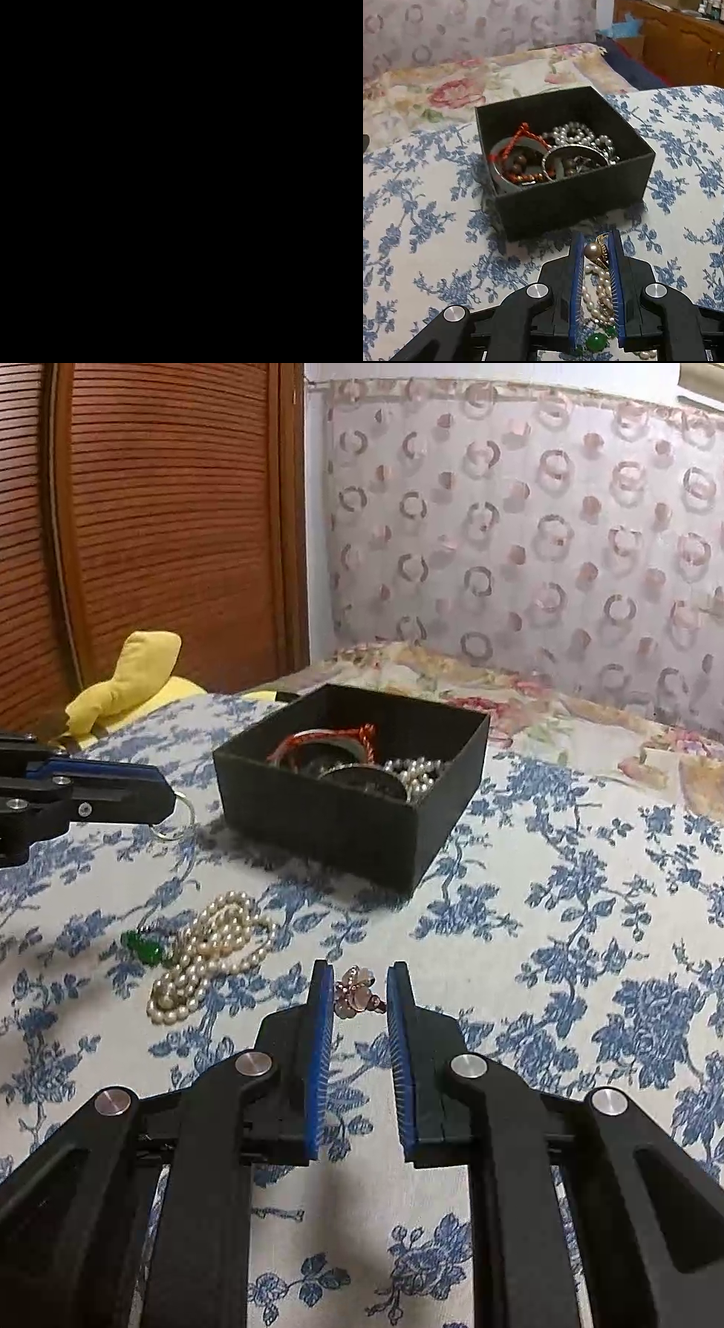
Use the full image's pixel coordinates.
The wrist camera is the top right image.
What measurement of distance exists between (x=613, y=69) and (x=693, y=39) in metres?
0.66

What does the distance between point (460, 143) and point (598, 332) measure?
25.5cm

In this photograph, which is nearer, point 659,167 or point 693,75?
point 659,167

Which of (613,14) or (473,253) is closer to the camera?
(473,253)

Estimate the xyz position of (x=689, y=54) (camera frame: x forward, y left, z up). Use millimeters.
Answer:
(1362, -867, 787)

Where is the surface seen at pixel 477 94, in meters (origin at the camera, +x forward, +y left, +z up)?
(1.029, 0.273, 0.337)

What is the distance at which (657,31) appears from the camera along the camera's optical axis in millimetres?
1554

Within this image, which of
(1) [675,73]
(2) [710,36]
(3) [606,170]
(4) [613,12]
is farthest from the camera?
(4) [613,12]

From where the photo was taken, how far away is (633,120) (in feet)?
1.10

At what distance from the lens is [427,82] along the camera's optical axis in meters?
1.16

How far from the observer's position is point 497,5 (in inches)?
66.65

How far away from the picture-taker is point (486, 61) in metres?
1.28

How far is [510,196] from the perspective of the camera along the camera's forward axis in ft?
0.59

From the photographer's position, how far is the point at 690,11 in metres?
1.32

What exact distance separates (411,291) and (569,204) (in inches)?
5.89

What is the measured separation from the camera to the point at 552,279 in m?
0.09

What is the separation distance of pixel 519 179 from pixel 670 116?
9.23 inches

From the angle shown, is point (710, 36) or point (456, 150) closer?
point (456, 150)

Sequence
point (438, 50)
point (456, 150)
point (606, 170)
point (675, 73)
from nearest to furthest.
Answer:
point (606, 170)
point (456, 150)
point (675, 73)
point (438, 50)

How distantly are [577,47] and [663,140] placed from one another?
1254mm

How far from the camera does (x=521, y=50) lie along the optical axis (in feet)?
6.58

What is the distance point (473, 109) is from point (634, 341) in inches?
37.73

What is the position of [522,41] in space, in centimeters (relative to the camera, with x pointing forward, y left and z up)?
(195.3, 20.5, 108.9)
